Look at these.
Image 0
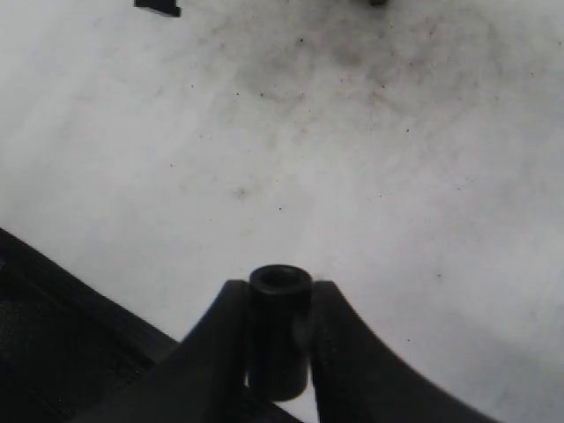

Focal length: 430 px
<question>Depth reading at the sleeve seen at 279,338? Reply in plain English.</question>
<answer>Along the camera's viewing axis, the sleeve seen at 279,338 is 10.7 cm out.</answer>
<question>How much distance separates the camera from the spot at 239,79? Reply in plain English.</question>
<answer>The camera sees the spot at 239,79 at a depth of 35.6 cm.</answer>
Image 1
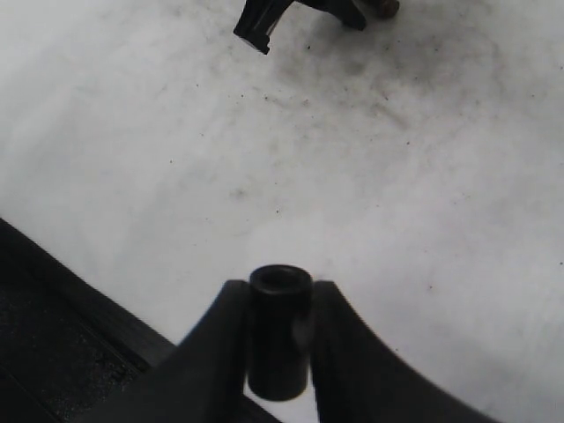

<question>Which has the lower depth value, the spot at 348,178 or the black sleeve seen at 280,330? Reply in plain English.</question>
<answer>In the depth comparison of the spot at 348,178 and the black sleeve seen at 280,330, the closer one is the black sleeve seen at 280,330.</answer>
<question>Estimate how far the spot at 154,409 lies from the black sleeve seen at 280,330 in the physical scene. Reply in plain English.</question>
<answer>Between the black sleeve seen at 280,330 and the spot at 154,409, the distance is 4.8 cm.</answer>
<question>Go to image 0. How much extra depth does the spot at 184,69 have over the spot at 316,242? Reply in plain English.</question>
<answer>Along the optical axis, the spot at 184,69 lies beyond the spot at 316,242 by 5.5 cm.</answer>
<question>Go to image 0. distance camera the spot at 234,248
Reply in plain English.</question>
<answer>Measured from the camera, the spot at 234,248 is 32.9 cm away.</answer>
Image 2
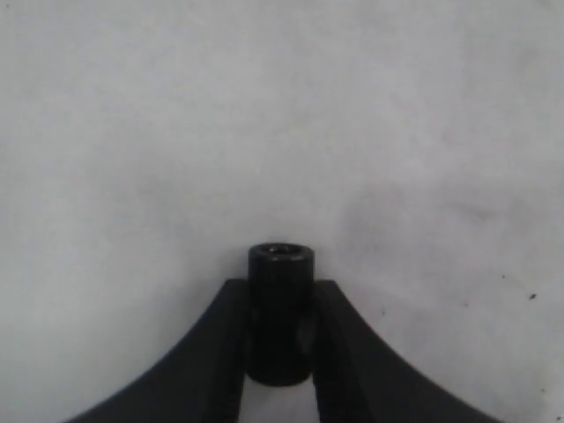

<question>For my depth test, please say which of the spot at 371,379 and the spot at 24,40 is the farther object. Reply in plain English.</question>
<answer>Between the spot at 371,379 and the spot at 24,40, the one lying at greater depth is the spot at 24,40.</answer>
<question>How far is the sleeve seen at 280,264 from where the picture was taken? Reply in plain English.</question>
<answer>The range from the camera to the sleeve seen at 280,264 is 10.5 cm.</answer>
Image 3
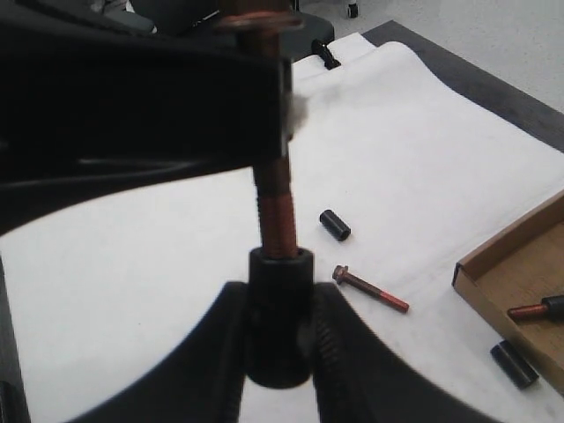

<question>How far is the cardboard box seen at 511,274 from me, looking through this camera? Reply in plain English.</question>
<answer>The cardboard box seen at 511,274 lies at roughly 39.8 cm from the camera.</answer>
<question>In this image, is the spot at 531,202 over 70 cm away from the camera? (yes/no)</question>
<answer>no</answer>
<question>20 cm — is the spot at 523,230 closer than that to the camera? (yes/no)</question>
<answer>no</answer>
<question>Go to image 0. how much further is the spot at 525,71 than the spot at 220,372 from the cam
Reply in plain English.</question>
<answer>Relative to the camera, the spot at 525,71 is deeper than the spot at 220,372 by 23.0 cm.</answer>
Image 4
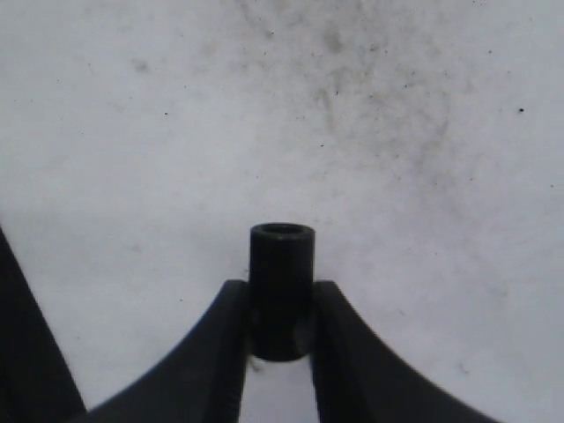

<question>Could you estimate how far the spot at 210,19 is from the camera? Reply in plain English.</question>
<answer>The range from the camera to the spot at 210,19 is 29.5 cm.</answer>
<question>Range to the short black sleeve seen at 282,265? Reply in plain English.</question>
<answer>The camera is separated from the short black sleeve seen at 282,265 by 11.1 cm.</answer>
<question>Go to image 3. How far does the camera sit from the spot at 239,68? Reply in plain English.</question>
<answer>The camera sees the spot at 239,68 at a depth of 8.6 cm.</answer>
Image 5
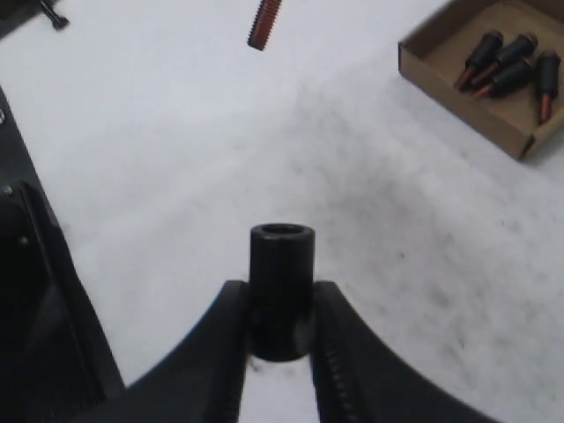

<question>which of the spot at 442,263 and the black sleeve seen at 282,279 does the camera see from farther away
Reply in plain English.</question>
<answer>Of the two, the spot at 442,263 and the black sleeve seen at 282,279, the farther is the spot at 442,263.</answer>
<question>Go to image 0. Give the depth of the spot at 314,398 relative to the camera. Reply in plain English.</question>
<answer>Measured from the camera, the spot at 314,398 is 29.5 cm away.</answer>
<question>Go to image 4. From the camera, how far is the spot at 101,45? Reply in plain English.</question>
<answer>The camera sees the spot at 101,45 at a depth of 28.5 cm.</answer>
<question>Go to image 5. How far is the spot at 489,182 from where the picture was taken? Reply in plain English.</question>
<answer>The estimated depth of the spot at 489,182 from the camera is 37.6 cm.</answer>
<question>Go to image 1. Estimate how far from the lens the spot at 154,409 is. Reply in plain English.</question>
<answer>Measured from the camera, the spot at 154,409 is 6.2 cm away.</answer>
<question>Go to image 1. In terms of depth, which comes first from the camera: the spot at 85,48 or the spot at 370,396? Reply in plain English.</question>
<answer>When the spot at 85,48 and the spot at 370,396 are compared by distance to the camera, the closer is the spot at 370,396.</answer>
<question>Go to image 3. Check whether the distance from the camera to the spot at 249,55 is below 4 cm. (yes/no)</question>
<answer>no</answer>
